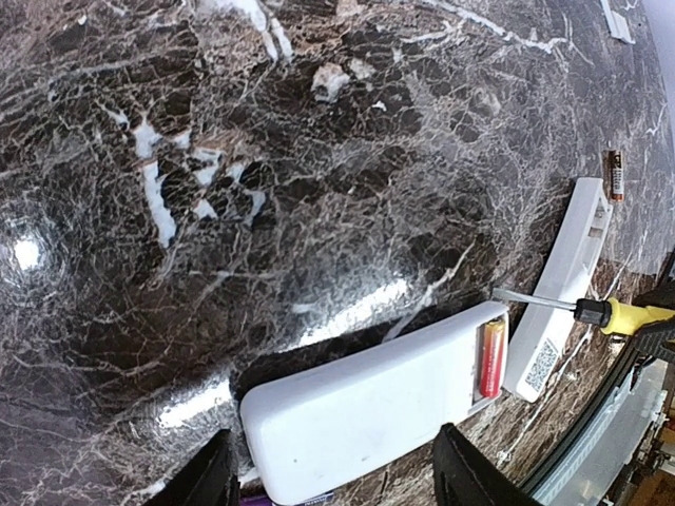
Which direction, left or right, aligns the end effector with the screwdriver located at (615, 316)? right
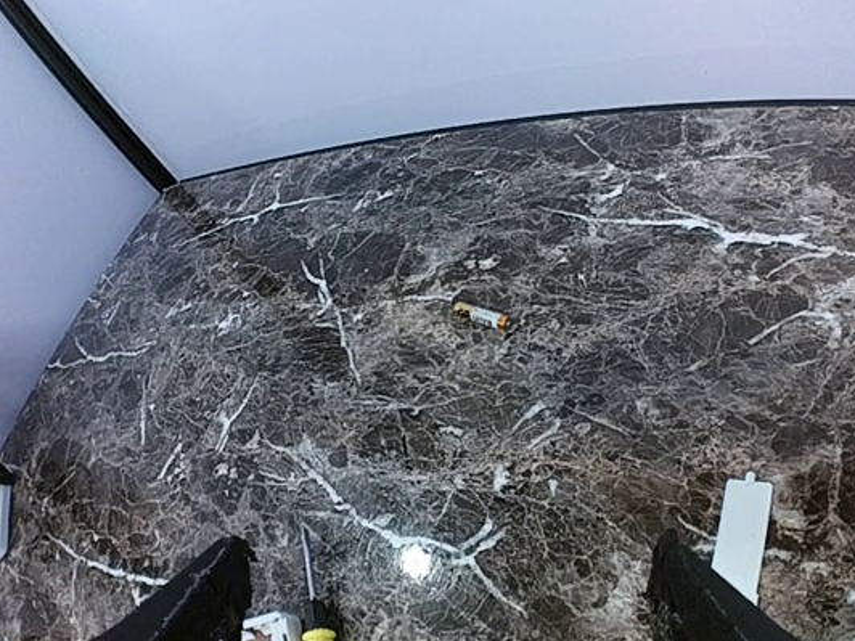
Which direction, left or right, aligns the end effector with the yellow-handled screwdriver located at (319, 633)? left
